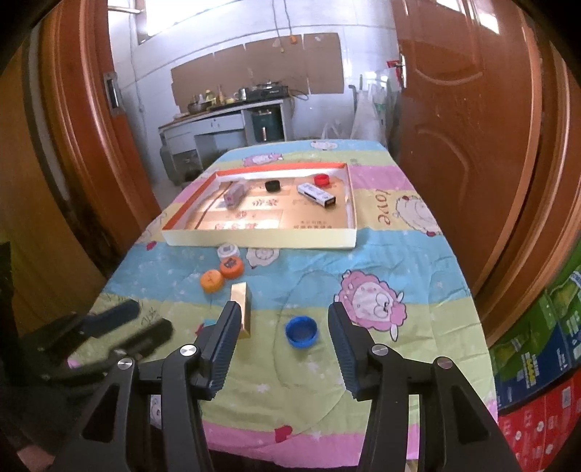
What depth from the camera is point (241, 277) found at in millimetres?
274

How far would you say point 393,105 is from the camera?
129.6 centimetres

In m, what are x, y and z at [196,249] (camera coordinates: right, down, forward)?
(-0.138, 0.001, 0.329)

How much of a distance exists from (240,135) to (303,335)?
7.007ft

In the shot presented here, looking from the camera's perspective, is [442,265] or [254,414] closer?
[254,414]

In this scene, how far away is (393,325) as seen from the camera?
197 millimetres

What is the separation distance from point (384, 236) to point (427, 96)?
0.755m

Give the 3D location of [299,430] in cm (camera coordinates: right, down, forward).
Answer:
(1.1, 14.6, 13.7)

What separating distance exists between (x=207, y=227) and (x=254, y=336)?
224 millimetres

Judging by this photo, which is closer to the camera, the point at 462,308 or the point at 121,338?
the point at 462,308

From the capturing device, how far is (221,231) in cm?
30.0

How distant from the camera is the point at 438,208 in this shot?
684 mm

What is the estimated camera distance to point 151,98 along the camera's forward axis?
1.880 meters

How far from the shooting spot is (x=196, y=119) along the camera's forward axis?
1600mm

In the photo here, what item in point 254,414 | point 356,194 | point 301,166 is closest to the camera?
point 254,414

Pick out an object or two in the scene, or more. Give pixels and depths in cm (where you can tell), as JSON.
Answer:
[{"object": "cartoon-print quilt", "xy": [399, 254], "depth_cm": 26.6}, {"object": "gold box", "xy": [245, 307]}, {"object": "pink-white box", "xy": [234, 194], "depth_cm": 40.4}, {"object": "white cap", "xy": [228, 251], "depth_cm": 29.8}, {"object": "white box", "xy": [315, 194], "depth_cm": 37.2}, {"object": "kitchen counter", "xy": [218, 116], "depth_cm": 157.4}]

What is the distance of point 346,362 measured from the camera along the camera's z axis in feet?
0.259

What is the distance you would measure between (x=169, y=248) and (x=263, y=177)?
255 millimetres
